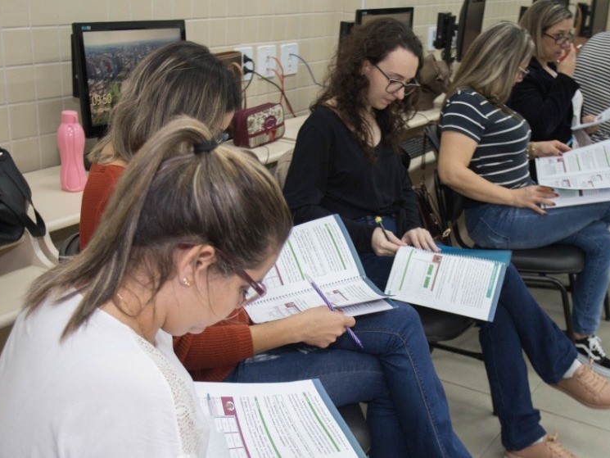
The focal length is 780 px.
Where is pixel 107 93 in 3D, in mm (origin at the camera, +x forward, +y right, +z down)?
(2331, -575, -395)

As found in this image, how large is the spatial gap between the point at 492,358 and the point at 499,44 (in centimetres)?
103

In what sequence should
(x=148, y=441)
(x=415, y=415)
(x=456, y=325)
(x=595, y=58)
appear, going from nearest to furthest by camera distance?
(x=148, y=441) < (x=415, y=415) < (x=456, y=325) < (x=595, y=58)

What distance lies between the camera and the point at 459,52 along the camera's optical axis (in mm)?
3651

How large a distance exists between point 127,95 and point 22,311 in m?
0.79

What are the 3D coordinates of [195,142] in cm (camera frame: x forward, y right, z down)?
(100, -14, -11)

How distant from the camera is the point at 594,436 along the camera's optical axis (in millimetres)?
2359

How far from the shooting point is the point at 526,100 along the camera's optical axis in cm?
285

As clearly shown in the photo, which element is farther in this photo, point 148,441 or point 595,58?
point 595,58

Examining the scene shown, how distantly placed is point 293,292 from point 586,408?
49.3 inches

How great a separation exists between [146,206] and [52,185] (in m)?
1.42

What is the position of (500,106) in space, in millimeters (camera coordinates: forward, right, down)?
(2530, 639, -399)

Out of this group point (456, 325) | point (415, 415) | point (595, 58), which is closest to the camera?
point (415, 415)

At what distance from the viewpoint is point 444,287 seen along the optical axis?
2038 mm

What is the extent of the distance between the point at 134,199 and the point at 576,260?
6.49ft

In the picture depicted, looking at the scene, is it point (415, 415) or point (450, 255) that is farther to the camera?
point (450, 255)

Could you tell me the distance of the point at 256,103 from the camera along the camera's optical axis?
10.2ft

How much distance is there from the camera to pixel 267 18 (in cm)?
305

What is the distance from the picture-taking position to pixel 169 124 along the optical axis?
1.05 meters

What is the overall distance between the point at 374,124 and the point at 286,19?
1.08m

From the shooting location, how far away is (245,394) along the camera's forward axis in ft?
4.55

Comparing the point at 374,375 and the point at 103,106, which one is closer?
the point at 374,375

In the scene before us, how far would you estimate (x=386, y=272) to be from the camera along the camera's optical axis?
216 centimetres
